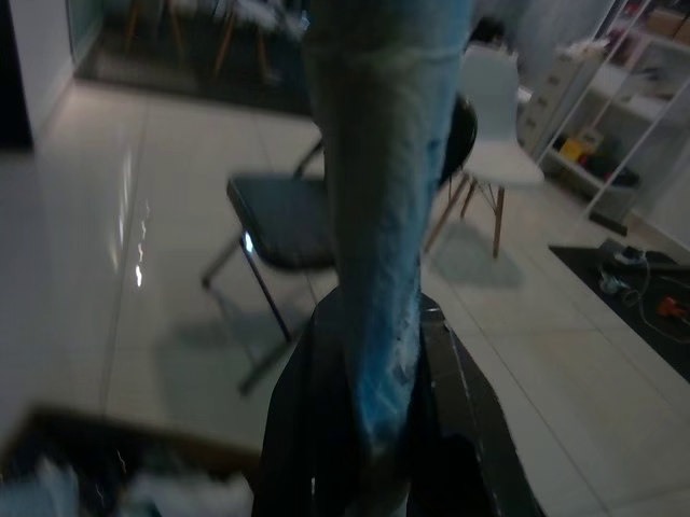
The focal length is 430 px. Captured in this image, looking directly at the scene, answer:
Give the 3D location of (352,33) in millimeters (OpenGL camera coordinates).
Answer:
(1, 32, -59)

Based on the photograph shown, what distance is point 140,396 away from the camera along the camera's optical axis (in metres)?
0.875

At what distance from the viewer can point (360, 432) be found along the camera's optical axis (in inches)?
2.52

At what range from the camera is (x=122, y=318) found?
1011 mm

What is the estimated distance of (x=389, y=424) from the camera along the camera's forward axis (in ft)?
0.212

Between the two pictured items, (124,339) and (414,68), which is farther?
(124,339)

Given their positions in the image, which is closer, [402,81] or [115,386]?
[402,81]

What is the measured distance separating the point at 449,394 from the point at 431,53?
0.170ft

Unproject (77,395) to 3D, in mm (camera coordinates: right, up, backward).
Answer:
(-532, -275, -845)

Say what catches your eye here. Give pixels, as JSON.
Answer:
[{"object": "bluish wrapped handle", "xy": [378, 214]}]

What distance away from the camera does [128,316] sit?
3.351 feet

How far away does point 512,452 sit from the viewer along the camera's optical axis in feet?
0.209

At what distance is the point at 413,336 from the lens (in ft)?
0.210

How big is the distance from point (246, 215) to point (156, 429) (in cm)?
46.2

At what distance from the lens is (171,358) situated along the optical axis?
964mm
